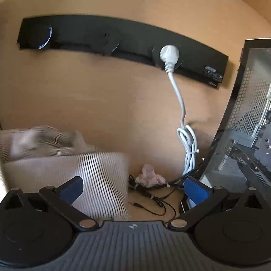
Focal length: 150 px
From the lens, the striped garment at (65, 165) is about 0.14 meters away.
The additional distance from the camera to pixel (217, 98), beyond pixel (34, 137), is 0.17 meters.
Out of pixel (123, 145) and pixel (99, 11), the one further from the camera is pixel (123, 145).
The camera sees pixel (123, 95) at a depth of 0.32 meters.
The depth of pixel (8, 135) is 0.16 meters.
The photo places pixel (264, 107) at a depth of 0.18 meters.
